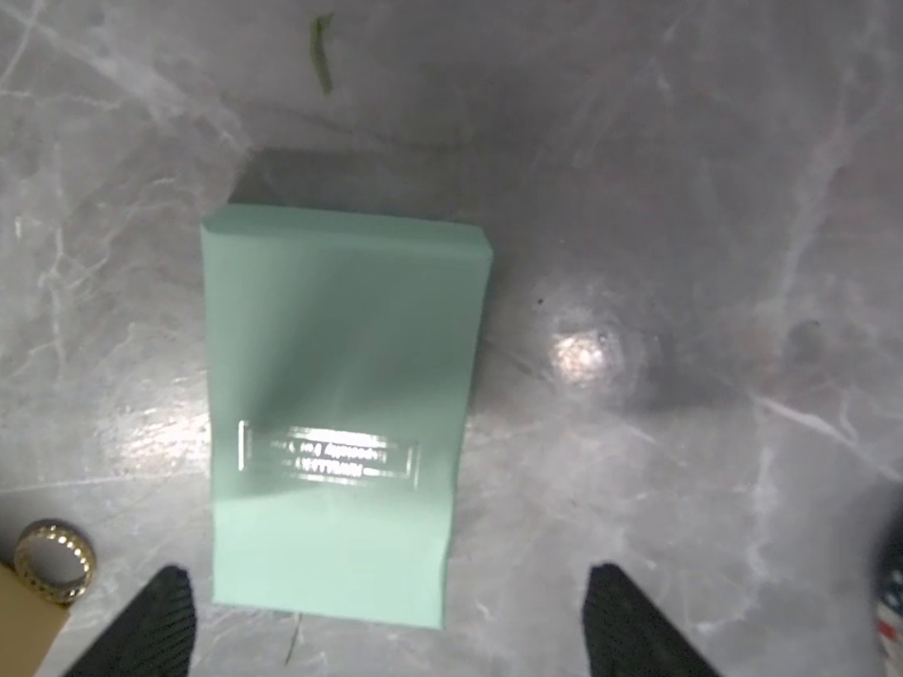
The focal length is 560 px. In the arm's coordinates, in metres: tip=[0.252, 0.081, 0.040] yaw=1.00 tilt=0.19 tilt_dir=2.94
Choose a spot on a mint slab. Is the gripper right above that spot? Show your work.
Mint slab: pixel (344, 301)
Going straight down, the gripper lands at: (379, 529)
Error right in the image ≈ -0.007 m
Error up in the image ≈ 0.046 m
Image right, in the arm's axes = (cos(yaw), sin(yaw)) = (cos(1.00), sin(1.00)) = (0.540, 0.841)
Image up, in the arm's axes = (-sin(yaw), cos(yaw)) = (-0.841, 0.540)
Move = error right × image right + error up × image up = -0.007 × (0.540, 0.841) + 0.046 × (-0.841, 0.540) = (-0.042, 0.019) m
New position = tip + move = (0.252, 0.081) + (-0.042, 0.019) = (0.210, 0.100) m
Length of the move = √((-0.042)² + 0.019²) = 0.046 m
Lined up (within 0.02 m)? 0.046 ≥ 0.02, so no
